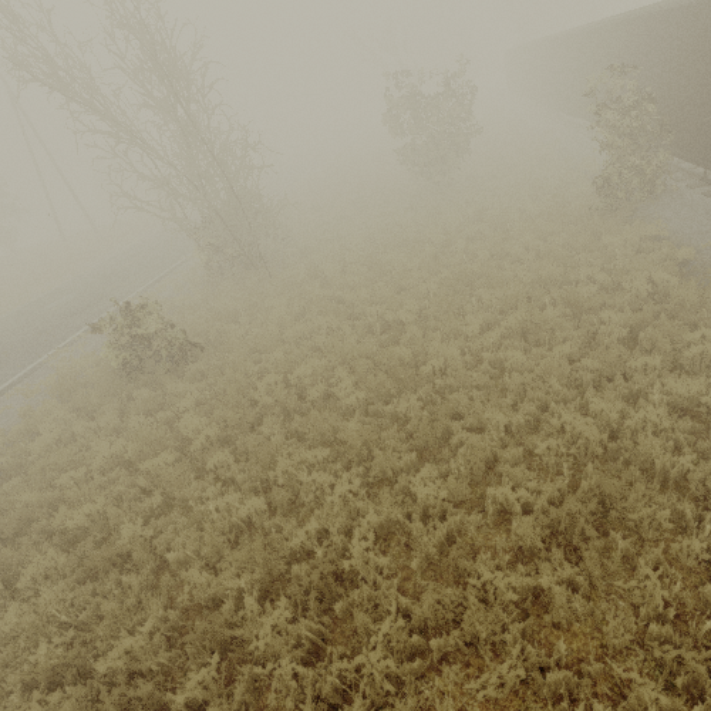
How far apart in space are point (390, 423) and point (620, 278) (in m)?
6.35

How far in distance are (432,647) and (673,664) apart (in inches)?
91.1

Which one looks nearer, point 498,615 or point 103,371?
point 498,615

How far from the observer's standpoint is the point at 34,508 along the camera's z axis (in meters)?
8.91

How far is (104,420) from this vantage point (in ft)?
36.1

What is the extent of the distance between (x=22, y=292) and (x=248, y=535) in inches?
1007

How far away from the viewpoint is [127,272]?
2321 centimetres

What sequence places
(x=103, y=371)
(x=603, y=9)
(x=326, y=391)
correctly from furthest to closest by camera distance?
(x=603, y=9) → (x=103, y=371) → (x=326, y=391)

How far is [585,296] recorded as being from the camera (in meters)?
9.20

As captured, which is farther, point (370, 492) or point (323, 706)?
point (370, 492)

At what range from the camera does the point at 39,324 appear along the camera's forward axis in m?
19.0

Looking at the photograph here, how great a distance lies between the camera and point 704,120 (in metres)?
10.5

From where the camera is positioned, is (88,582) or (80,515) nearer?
(88,582)

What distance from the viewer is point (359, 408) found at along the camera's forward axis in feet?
29.8

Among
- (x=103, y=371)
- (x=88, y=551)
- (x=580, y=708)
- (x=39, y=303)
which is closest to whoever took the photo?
(x=580, y=708)

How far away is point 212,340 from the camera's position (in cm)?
1372

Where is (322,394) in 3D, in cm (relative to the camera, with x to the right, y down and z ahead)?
(-66, 81, 962)

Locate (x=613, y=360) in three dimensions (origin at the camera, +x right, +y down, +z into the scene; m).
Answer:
(4.58, 0.08, 7.75)

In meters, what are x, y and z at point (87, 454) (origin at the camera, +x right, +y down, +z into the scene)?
(-5.58, 2.06, 10.05)

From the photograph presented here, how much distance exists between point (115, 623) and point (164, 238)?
86.1 feet

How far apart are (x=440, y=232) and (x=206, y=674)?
14.3 m

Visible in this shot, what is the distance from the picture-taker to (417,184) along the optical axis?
23937mm
